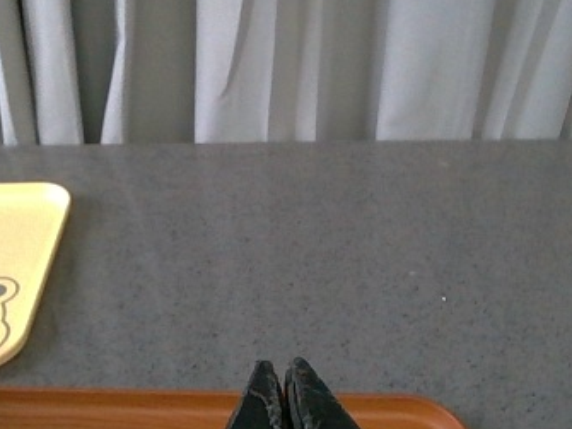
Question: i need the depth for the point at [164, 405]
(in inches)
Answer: 15.5 in

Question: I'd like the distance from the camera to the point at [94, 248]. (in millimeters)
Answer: 535 mm

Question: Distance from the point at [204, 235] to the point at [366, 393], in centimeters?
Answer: 21.3 cm

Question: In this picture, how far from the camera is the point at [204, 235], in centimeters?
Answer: 55.6 cm

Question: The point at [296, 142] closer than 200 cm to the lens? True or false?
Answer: True

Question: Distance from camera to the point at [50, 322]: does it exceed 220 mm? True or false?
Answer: True

